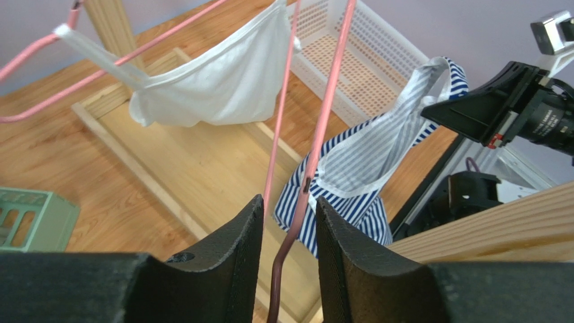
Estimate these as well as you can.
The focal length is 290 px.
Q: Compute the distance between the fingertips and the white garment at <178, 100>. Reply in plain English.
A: approx 283 mm
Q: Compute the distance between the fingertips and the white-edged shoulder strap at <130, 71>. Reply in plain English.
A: approx 262 mm
